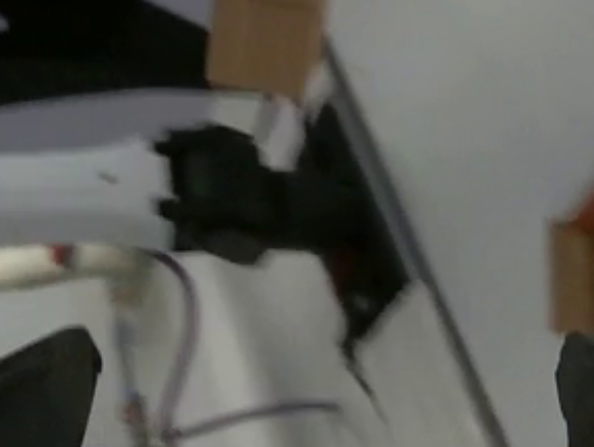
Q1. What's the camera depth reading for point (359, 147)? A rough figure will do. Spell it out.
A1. Sixty-two centimetres.

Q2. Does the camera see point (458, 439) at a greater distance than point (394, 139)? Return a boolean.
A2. False

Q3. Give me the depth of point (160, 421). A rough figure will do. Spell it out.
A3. One hundred six centimetres.

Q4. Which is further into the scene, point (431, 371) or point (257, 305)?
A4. Point (257, 305).

